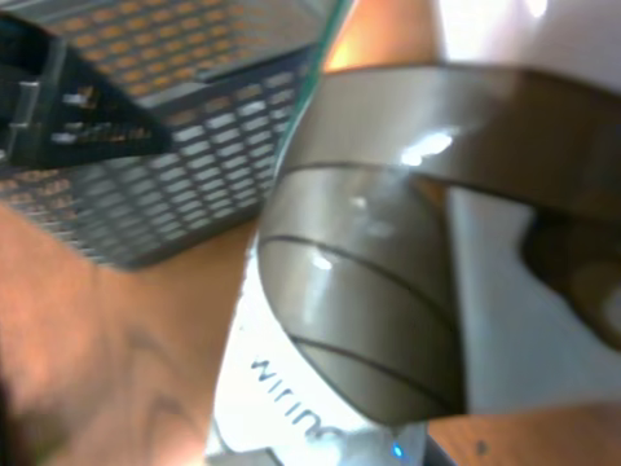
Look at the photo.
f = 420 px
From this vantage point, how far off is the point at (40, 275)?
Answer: approximately 62.3 cm
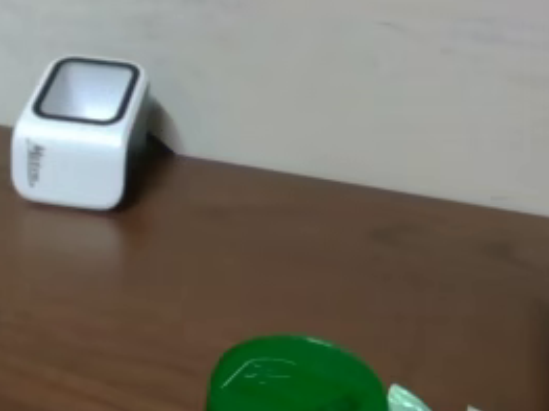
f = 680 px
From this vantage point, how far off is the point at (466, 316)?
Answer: approximately 44.4 cm
